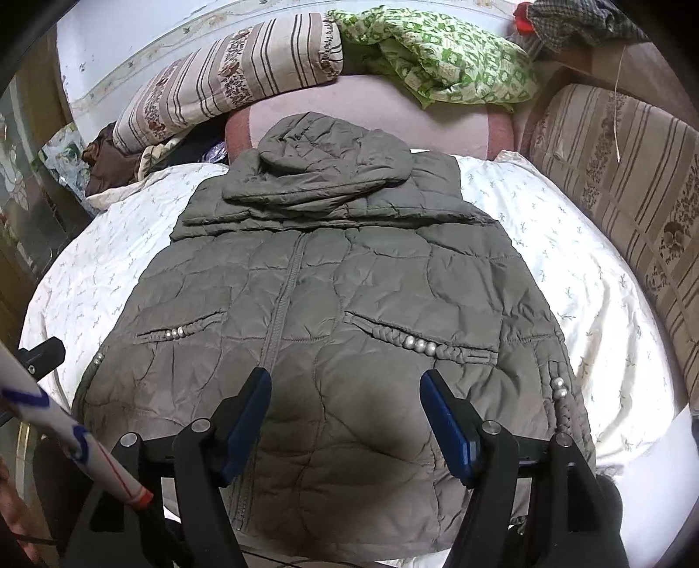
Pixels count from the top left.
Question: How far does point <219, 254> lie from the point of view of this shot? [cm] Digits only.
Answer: 32

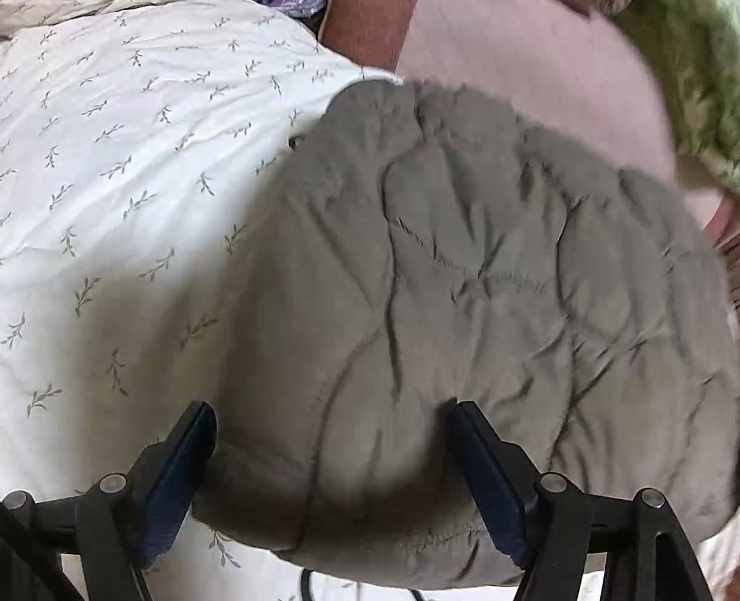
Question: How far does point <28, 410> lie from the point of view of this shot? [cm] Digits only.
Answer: 13

